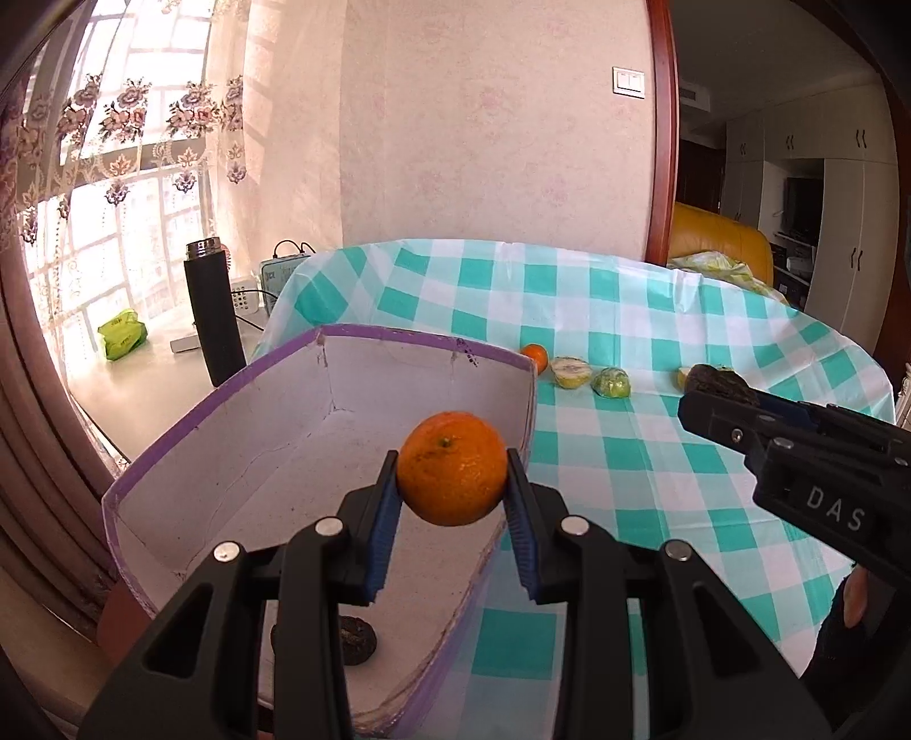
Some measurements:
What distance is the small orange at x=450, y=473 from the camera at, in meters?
0.097 meters

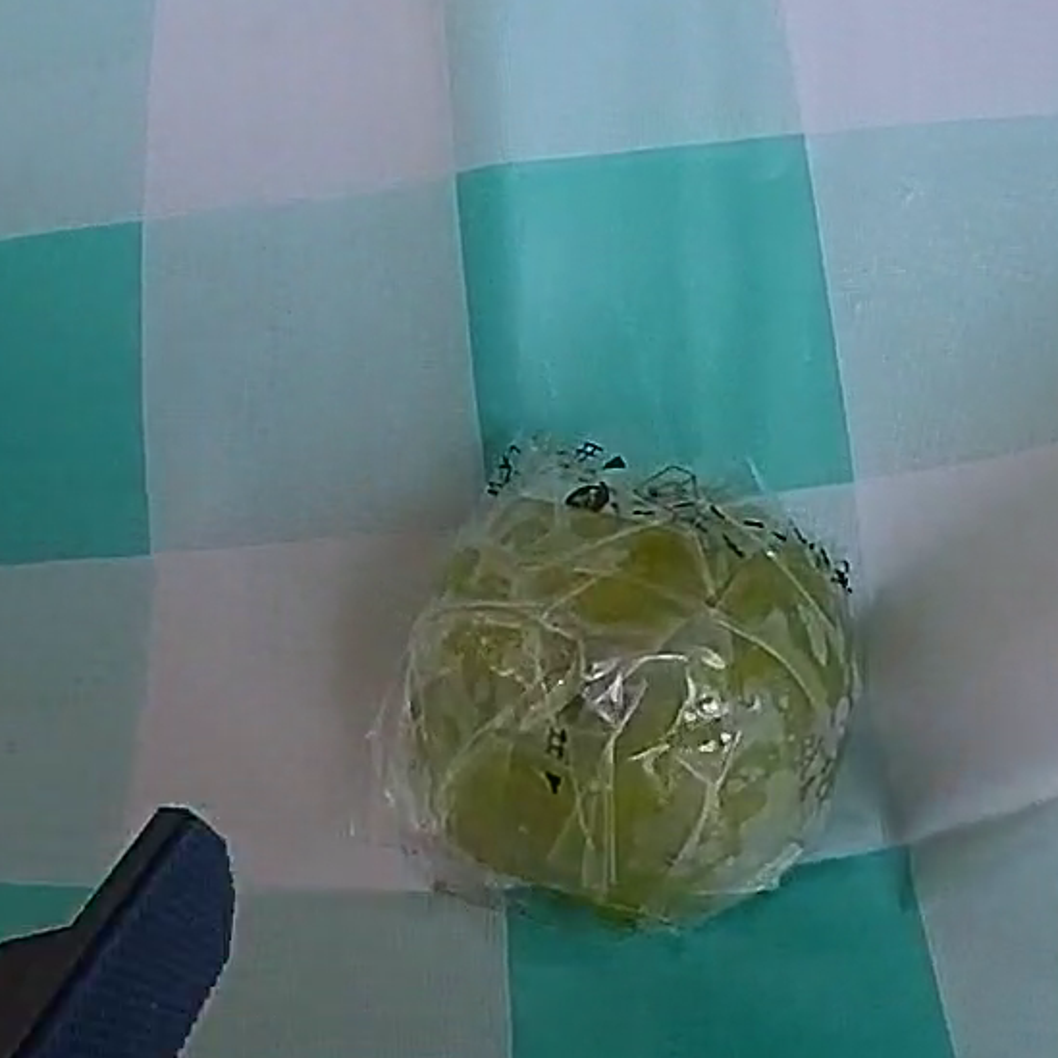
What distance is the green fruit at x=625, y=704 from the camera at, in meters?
0.139 meters

